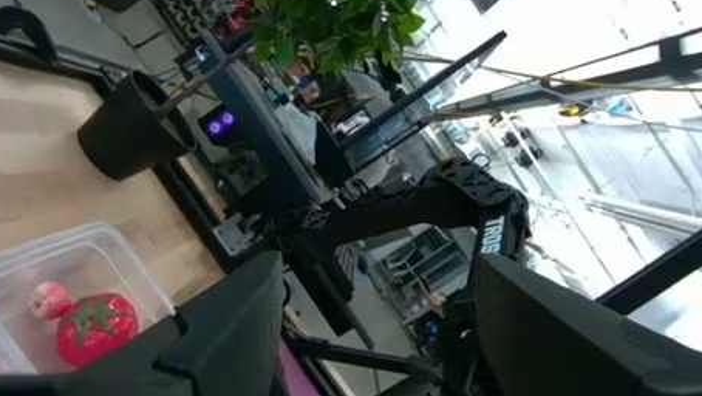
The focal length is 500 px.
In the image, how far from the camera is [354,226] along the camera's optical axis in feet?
2.33

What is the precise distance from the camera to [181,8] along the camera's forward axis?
3.84m

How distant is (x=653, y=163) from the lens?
12.677 ft

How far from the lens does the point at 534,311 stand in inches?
3.16

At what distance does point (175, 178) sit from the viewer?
2.553 feet

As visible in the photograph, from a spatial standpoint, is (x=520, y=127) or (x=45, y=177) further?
(x=520, y=127)

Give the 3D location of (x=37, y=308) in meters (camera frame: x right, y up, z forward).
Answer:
(-0.223, -0.079, 0.349)

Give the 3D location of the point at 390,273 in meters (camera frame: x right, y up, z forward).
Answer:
(0.331, -0.637, 4.304)

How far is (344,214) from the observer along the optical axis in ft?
2.33

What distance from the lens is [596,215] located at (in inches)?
175.55

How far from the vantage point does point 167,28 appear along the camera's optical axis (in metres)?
3.94

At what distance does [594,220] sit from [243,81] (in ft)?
13.54

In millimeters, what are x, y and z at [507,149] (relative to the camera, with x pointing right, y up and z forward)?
(1448, 453, 4671)

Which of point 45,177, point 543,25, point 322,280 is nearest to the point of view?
point 45,177

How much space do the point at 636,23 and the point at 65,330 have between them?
375.5cm

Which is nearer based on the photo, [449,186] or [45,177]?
[45,177]

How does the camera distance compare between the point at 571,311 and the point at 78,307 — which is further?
the point at 78,307

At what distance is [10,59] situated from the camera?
0.55 metres

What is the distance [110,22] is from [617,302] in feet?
11.95

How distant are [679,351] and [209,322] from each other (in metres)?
0.06

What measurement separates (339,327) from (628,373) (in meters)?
1.08

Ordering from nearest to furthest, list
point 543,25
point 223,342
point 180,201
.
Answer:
point 223,342 → point 180,201 → point 543,25

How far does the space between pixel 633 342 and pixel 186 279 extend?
0.64m
